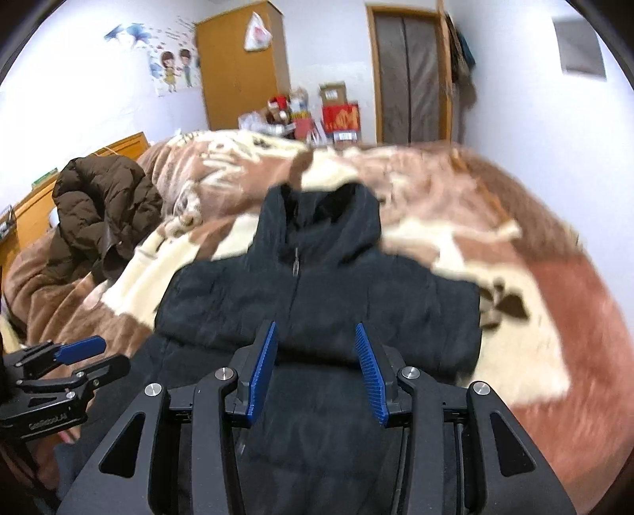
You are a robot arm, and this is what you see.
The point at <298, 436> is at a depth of 20.4 cm.
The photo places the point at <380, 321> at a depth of 26.5 cm.
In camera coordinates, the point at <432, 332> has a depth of 26.5 cm.
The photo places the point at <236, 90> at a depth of 182.7 cm.
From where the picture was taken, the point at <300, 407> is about 23.8 cm away.
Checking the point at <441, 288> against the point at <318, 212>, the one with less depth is the point at <441, 288>.
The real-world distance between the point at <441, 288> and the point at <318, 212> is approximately 32.4 cm.
